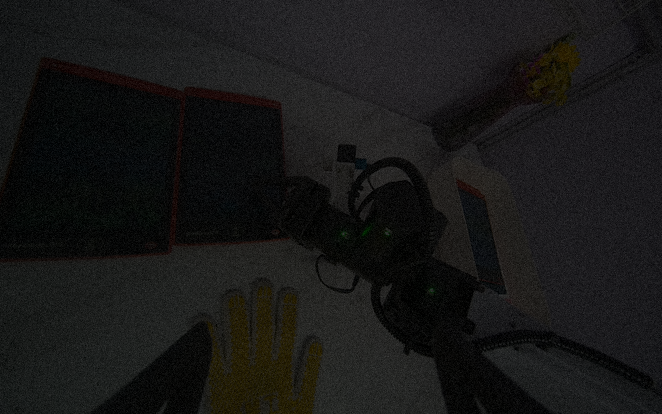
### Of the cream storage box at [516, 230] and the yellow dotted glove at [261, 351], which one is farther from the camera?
The cream storage box

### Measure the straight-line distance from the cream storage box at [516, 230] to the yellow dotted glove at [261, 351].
Approximately 0.653 m

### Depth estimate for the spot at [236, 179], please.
Approximately 0.341 m

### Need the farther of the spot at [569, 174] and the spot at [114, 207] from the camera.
The spot at [569, 174]

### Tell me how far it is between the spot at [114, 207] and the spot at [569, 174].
Approximately 0.964 m

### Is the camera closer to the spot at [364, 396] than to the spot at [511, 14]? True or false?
True

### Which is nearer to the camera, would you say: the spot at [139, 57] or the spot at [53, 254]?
The spot at [53, 254]

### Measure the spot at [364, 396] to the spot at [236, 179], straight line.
Approximately 0.351 m

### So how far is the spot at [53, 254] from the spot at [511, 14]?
Approximately 0.740 m

